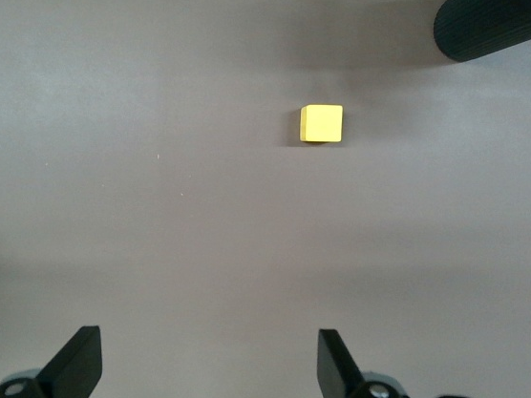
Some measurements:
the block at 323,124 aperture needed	5.9 cm
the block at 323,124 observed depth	50.8 cm
